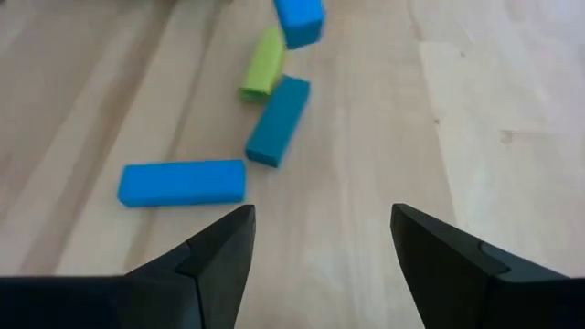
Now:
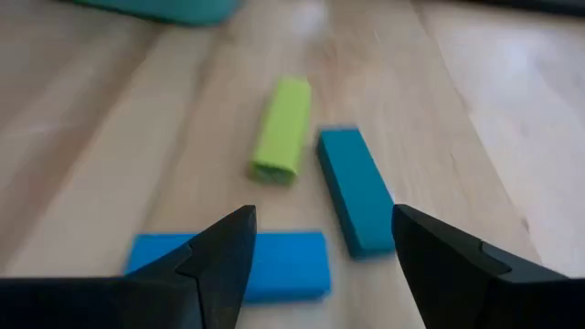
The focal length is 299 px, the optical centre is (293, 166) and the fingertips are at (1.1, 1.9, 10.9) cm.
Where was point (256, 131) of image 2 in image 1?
[247, 68]
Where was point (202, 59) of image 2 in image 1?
[209, 16]
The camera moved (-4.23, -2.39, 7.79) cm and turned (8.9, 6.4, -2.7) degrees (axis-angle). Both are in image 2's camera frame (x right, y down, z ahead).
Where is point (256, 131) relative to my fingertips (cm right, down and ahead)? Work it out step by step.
Match in image 1: (247, 68)
Lens distortion: small
With the camera's turn undone = (247, 68) rotated by (-8.9, -6.4, 2.7) degrees = (218, 113)
Disparity in x = 218 − 256 = -38 px
Pixels from centre = 218 − 293 = -75 px
Depth = (focal length × move right − pixels from centre × move ahead) ÷ disparity = (299 × (-4.23) − (-75) × 7.79) ÷ (-38) = (-1264.77 − (-584.25)) ÷ (-38) = -680.52 ÷ (-38) = 17.9 cm
Right of the camera = (x − centre x) × depth ÷ focal length = (256 − 293) × 17.9 ÷ 299 = -2.2 cm
Down from the camera = (y − centre y) × depth ÷ focal length = (131 − 166) × 17.9 ÷ 299 = -2.1 cm
Offset = (right, down, depth) − fingertips = (-2.2, -2.1, 17.9) − (1.1, 1.9, 10.9) = (-3.3, -4.0, 7.0) cm
Between the fingers? no
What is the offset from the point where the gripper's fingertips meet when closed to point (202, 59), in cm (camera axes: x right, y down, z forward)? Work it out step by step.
Match in image 1: (209, 16)
Lens distortion: small
With the camera's turn undone = (209, 16) rotated by (-8.9, -6.4, 2.7) degrees = (184, 62)
Disparity in x = 184 − 202 = -18 px
Pixels from centre = 184 − 293 = -109 px
Depth = (focal length × move right − pixels from centre × move ahead) ÷ disparity = (299 × (-4.23) − (-109) × 7.79) ÷ (-18) = (-1264.77 − (-849.11)) ÷ (-18) = -415.66 ÷ (-18) = 23.1 cm
Right of the camera = (x − centre x) × depth ÷ focal length = (202 − 293) × 23.1 ÷ 299 = -7.0 cm
Down from the camera = (y − centre y) × depth ÷ focal length = (59 − 166) × 23.1 ÷ 299 = -8.3 cm
Offset = (right, down, depth) − fingertips = (-7.0, -8.3, 23.1) − (1.1, 1.9, 10.9) = (-8.1, -10.2, 12.2) cm
Between the fingers? no
